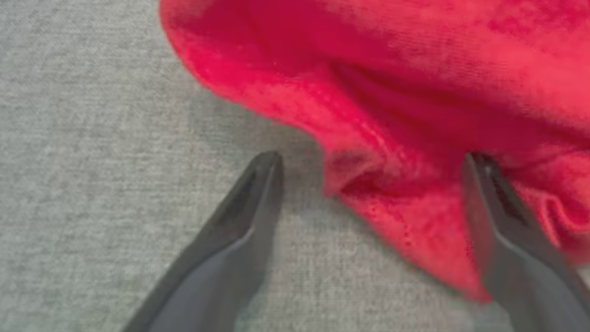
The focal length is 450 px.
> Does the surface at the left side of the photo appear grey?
Yes, it does.
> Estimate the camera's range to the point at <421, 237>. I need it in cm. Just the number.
9.4
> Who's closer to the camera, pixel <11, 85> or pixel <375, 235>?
pixel <375, 235>
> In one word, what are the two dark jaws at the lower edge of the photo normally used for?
Gripping
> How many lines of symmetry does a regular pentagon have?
A regular pentagon has five lines of symmetry.
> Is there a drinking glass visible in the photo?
No, there is not.
